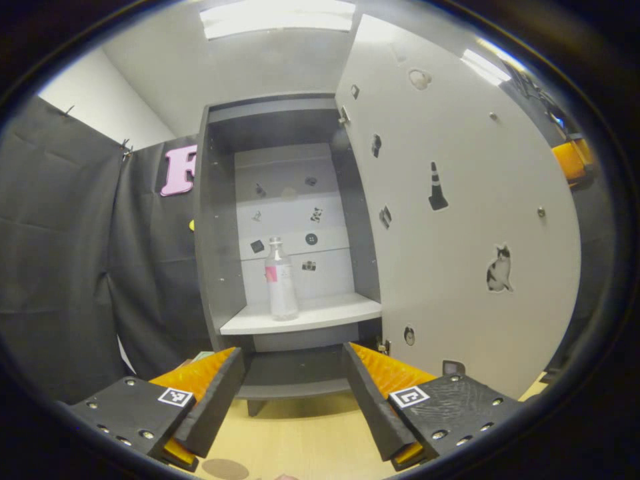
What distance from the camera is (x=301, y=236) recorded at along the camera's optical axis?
28.54 inches

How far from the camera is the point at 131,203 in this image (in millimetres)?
804

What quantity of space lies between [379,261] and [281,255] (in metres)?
0.215

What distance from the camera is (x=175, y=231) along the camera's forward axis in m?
0.838

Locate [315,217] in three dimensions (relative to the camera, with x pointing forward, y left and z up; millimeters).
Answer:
(743, 14, 89)

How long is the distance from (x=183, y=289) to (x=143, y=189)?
682 millimetres

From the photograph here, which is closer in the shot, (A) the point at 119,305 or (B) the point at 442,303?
(B) the point at 442,303

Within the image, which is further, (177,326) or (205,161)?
(177,326)

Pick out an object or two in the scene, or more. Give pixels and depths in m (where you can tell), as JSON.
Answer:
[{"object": "pink label", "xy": [271, 273], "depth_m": 0.453}, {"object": "pale shelf", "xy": [305, 317], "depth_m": 0.465}, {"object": "open grey cabinet", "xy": [214, 220], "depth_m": 0.470}, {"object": "round brown coaster", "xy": [224, 468]}, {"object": "light wooden table", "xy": [294, 439]}]

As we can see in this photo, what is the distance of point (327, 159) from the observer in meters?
0.793

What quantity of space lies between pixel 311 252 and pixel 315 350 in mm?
387

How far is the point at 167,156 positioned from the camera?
0.915 m

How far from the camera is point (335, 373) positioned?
0.474 metres

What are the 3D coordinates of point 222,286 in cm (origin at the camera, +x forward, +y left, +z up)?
(46.1, 23.2, -12.7)

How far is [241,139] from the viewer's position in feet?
2.084

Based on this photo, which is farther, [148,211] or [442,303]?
[148,211]

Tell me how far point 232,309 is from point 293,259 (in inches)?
11.16

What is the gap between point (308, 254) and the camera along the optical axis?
2.351 feet
